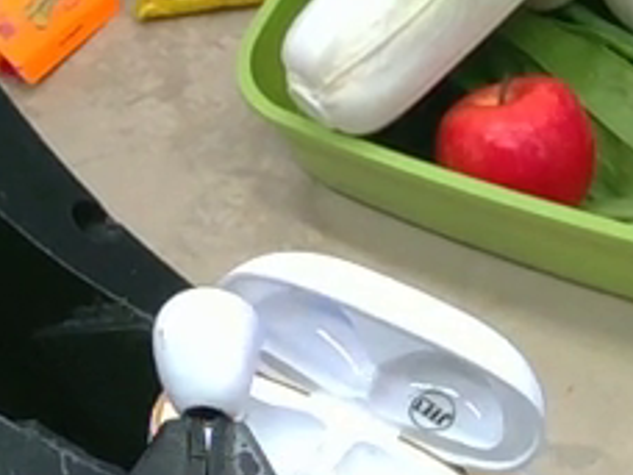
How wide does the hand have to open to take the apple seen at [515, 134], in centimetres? 7 centimetres
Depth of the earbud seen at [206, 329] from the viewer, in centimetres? 14 centimetres
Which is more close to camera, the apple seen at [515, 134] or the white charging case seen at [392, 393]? The white charging case
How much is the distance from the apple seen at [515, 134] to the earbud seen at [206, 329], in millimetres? 408 millimetres
